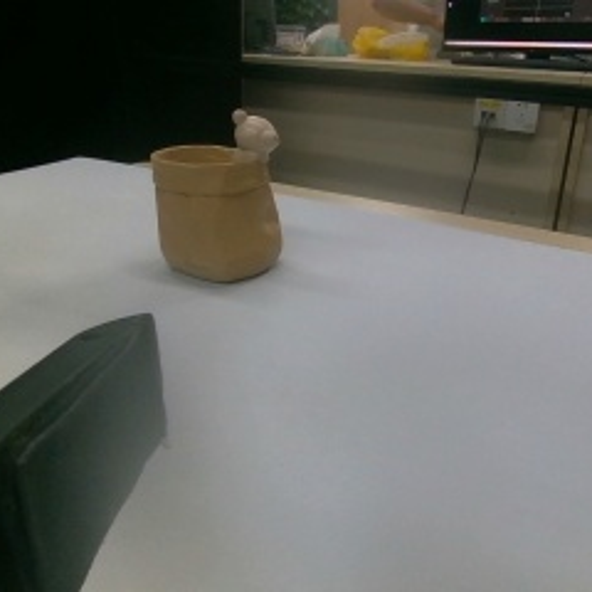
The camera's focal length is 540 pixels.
Estimate the cup's real width, not how big it looks in the image. Measure in cm. Roughly is fine. Spell it out.
=> Eight centimetres
How far does the cup lie from the point of view of this shot? Measure in cm. Roughly is fine. Spell it out.
=> Thirty-four centimetres
